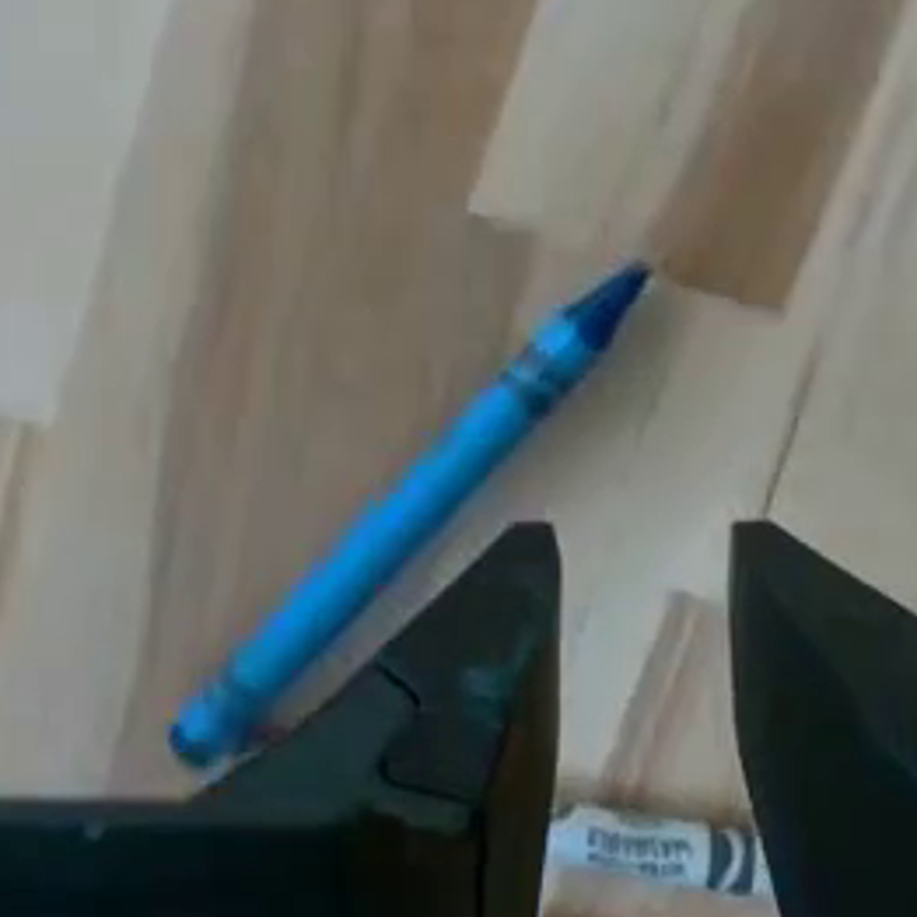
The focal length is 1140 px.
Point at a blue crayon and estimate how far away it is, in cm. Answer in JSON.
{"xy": [516, 404], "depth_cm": 14.6}
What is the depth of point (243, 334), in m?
0.151
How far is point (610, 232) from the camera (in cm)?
14.8
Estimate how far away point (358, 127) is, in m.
0.146
